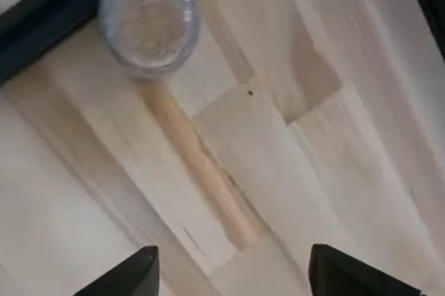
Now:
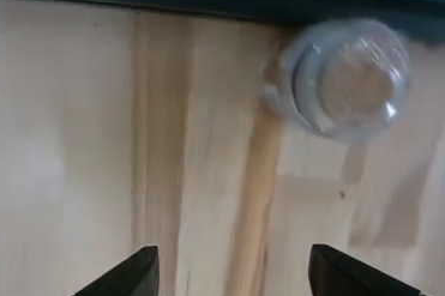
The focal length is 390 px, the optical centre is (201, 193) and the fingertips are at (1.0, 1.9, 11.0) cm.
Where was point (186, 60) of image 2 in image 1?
[59, 90]
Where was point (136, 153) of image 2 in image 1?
[76, 175]
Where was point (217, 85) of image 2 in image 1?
[95, 89]
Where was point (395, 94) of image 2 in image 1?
[179, 7]
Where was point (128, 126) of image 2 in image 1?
[58, 163]
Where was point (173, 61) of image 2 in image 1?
[52, 99]
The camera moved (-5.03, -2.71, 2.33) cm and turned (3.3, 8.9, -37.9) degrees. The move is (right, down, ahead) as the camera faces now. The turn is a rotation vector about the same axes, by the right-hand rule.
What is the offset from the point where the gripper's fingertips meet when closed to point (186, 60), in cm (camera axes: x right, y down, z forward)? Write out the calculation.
Match in image 1: (59, 90)
Lens distortion: small
Without the rotation = (59, 90) rotated by (-3.3, -8.9, 37.9) degrees = (86, 20)
Disparity in x = 86 − 186 = -100 px
Pixels from centre = 86 − 201 = -115 px
Depth = (focal length × move right − pixels from centre × move ahead) ÷ disparity = (390 × (-5.03) − (-115) × 2.33) ÷ (-100) = (-1961.7 − (-267.95)) ÷ (-100) = -1693.75 ÷ (-100) = 16.9 cm
Right of the camera = (x − centre x) × depth ÷ focal length = (186 − 201) × 16.9 ÷ 390 = -0.6 cm
Down from the camera = (y − centre y) × depth ÷ focal length = (60 − 193) × 16.9 ÷ 390 = -5.8 cm
From the fingertips = (right, down, depth) − fingertips = (-0.6, -5.8, 16.9) − (1.0, 1.9, 11.0) = (-1.6, -7.7, 5.9) cm
Would the fingertips close on that exact spot? no
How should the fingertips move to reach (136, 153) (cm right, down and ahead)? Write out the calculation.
Match in image 1: (76, 175)
Lens distortion: small
Without the rotation = (76, 175) rotated by (-3.3, -8.9, 37.9) degrees = (44, 99)
Disparity in x = 44 − 136 = -92 px
Pixels from centre = 44 − 201 = -157 px
Depth = (focal length × move right − pixels from centre × move ahead) ÷ disparity = (390 × (-5.03) − (-157) × 2.33) ÷ (-92) = (-1961.7 − (-365.81)) ÷ (-92) = -1595.89 ÷ (-92) = 17.3 cm
Right of the camera = (x − centre x) × depth ÷ focal length = (136 − 201) × 17.3 ÷ 390 = -2.9 cm
Down from the camera = (y − centre y) × depth ÷ focal length = (153 − 193) × 17.3 ÷ 390 = -1.8 cm
From the fingertips = (right, down, depth) − fingertips = (-2.9, -1.8, 17.3) − (1.0, 1.9, 11.0) = (-3.9, -3.7, 6.3) cm
Would the fingertips close on that exact spot? no
